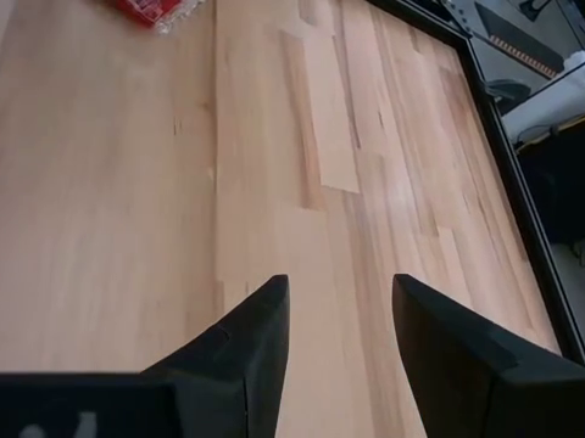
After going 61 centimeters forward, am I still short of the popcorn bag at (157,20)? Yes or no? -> No
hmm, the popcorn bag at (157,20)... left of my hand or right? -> Left, as far as I can tell.
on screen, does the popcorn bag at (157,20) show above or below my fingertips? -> In the photo, the popcorn bag at (157,20) is above the fingertips.
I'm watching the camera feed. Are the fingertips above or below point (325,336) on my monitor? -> The fingertips appear above point (325,336) in the image.
